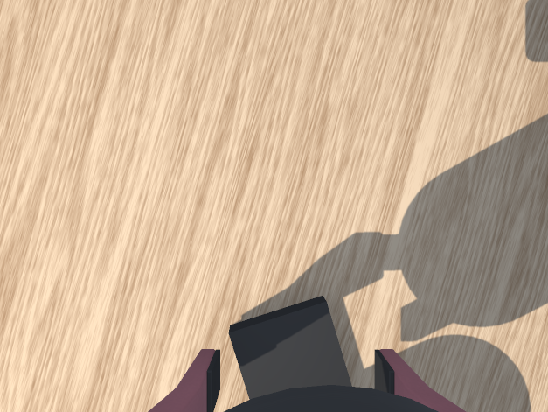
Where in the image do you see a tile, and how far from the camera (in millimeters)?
[289,349], 156 millimeters

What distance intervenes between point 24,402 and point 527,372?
26.0cm

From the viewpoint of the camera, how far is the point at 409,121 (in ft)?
0.541

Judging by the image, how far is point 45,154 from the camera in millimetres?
157

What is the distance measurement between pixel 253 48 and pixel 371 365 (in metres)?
0.173

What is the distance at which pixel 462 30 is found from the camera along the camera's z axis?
16.5 cm

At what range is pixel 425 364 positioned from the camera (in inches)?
6.67

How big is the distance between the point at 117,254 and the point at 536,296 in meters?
0.219

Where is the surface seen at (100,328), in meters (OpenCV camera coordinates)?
(-0.086, 0.061, 0.161)

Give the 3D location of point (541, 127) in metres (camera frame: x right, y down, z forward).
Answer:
(0.141, -0.041, 0.169)

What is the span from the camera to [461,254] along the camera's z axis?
0.553 ft

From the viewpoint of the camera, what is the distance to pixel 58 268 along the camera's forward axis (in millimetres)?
159

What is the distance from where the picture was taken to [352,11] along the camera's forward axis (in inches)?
6.37

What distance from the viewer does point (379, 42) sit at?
16.3 cm

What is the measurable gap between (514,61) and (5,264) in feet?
0.907
